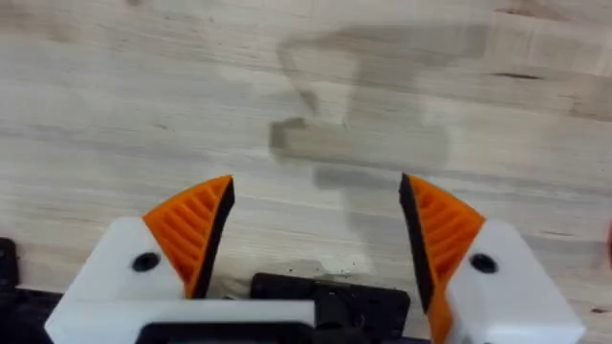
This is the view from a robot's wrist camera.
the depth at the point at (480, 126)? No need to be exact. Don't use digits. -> fifteen inches
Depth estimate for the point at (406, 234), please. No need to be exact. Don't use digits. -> seventeen inches
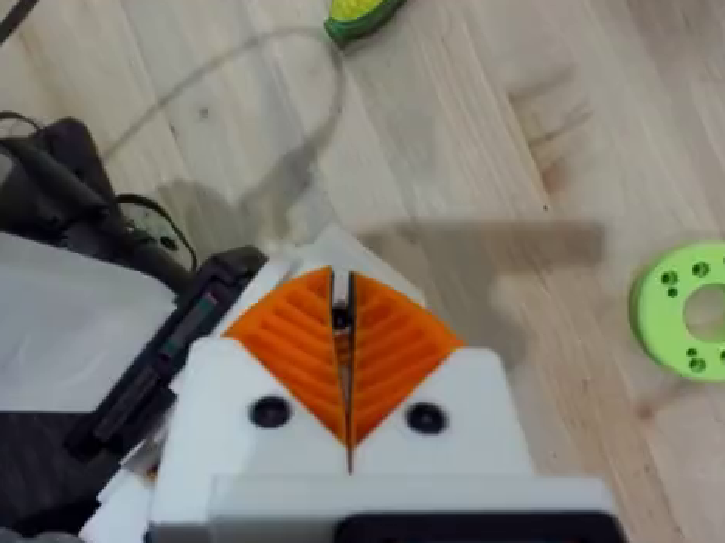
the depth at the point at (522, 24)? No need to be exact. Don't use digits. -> fifteen inches
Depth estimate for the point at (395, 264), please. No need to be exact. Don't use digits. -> sixteen inches
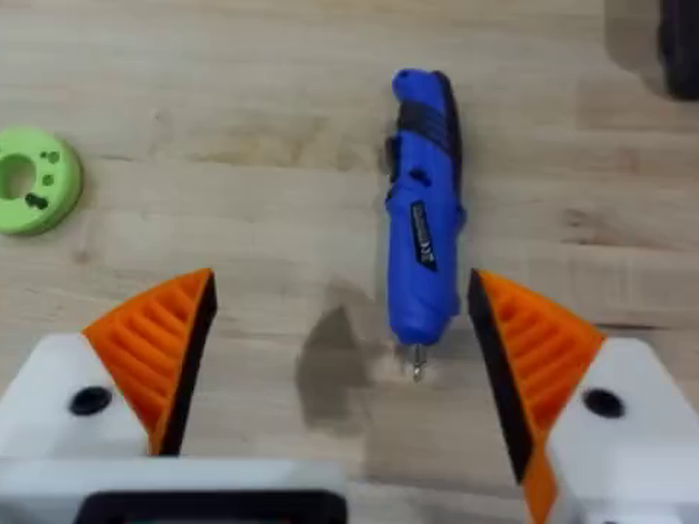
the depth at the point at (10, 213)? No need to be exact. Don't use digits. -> sixteen inches
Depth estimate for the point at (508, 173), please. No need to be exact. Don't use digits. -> sixteen inches
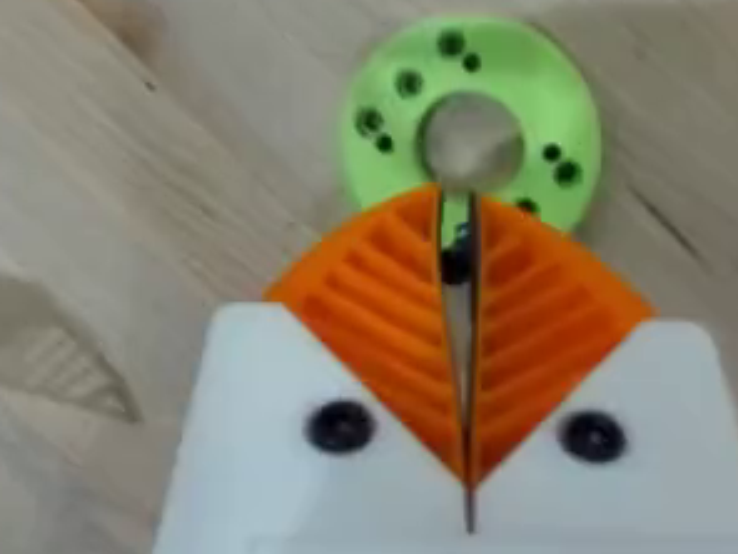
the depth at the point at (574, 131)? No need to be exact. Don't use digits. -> twelve inches
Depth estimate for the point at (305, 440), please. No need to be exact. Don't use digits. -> five inches
